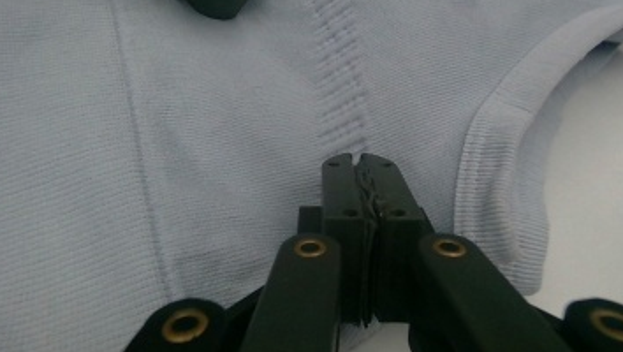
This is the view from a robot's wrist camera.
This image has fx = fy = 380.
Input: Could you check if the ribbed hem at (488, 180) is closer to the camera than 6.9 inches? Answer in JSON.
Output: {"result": true}
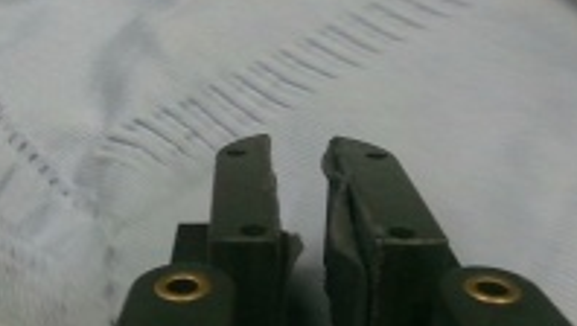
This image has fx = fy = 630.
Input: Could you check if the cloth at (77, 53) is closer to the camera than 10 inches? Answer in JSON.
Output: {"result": true}
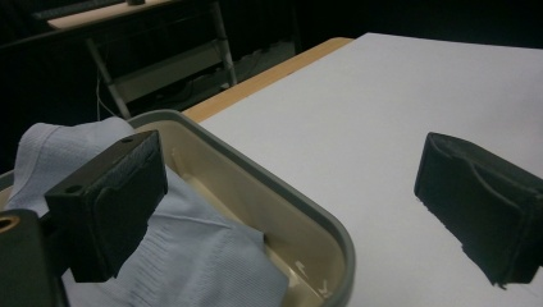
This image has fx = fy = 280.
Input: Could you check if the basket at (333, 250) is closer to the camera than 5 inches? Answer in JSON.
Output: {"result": false}
